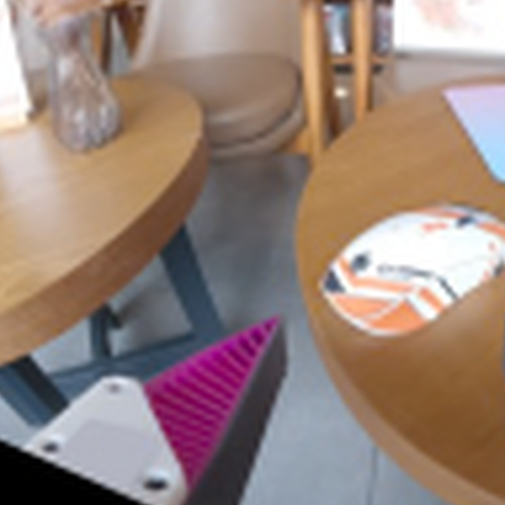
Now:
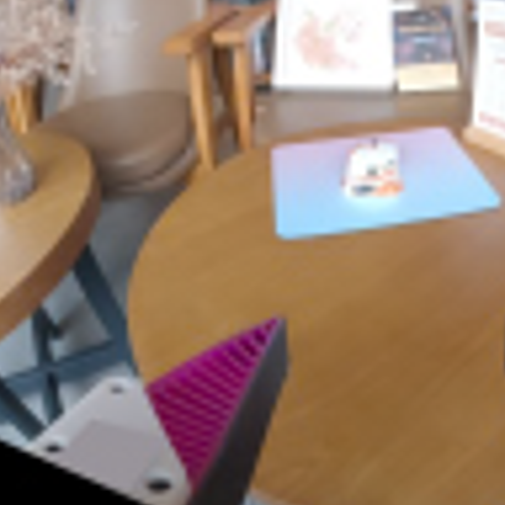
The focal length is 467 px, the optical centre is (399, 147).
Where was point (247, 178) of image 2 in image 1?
[420, 121]
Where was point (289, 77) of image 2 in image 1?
[409, 38]
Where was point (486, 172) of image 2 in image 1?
out of view
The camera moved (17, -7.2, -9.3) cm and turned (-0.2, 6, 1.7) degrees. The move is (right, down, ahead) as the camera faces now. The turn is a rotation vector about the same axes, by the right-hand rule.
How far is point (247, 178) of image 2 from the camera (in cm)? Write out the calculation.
Match in image 1: (420, 121)
Lens distortion: too large to triangulate
Depth by eye ≈ 58.3 cm
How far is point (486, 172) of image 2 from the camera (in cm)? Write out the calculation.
Match in image 1: out of view, so can't triangulate
Depth by eye ≈ 60.2 cm
